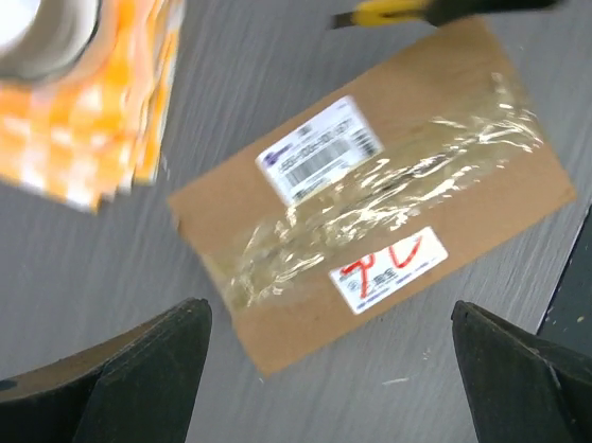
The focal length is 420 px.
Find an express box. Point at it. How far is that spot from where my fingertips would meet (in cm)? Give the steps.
Where the fingertips would meet: at (331, 307), depth ≈ 14.9 cm
Express box: at (445, 117), depth ≈ 27.7 cm
Forward = object depth − fingertip depth = 27.7 − 14.9 = 12.8 cm
Right of the fingertips ≈ 7.3 cm
Down from the fingertips ≈ -11.2 cm
Distance = √(forward² + right² + down²) = √(12.8² + 7.3² + (-11.2)²) = 18.5 cm
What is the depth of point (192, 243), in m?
0.296
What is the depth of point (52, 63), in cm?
34.1
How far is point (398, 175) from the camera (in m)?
0.282
